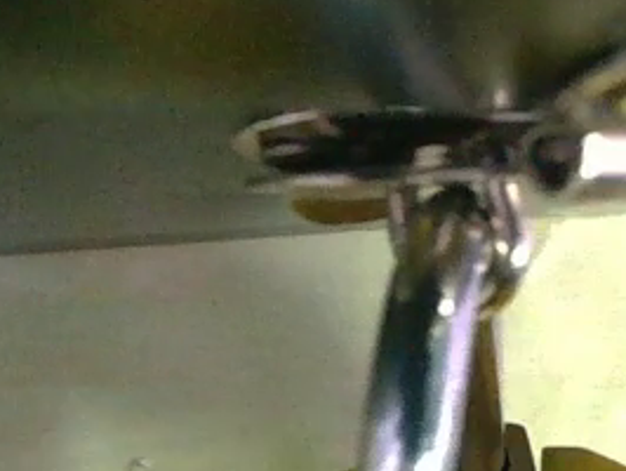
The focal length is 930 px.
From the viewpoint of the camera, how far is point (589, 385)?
0.425 feet

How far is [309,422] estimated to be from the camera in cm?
10.7

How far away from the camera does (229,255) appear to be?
0.104 meters

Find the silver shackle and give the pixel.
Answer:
(410, 389)

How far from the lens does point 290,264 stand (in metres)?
0.108

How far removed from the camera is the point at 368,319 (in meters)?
0.112

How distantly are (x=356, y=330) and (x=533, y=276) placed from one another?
0.097 ft

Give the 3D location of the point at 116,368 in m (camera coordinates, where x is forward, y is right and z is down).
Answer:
(0.097, -0.019, 0.013)

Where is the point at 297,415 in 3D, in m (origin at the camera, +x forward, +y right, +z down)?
(0.106, -0.001, 0.020)

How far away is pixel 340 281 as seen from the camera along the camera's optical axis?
0.364ft

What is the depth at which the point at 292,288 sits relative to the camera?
10.8 cm

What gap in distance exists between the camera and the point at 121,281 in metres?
0.098
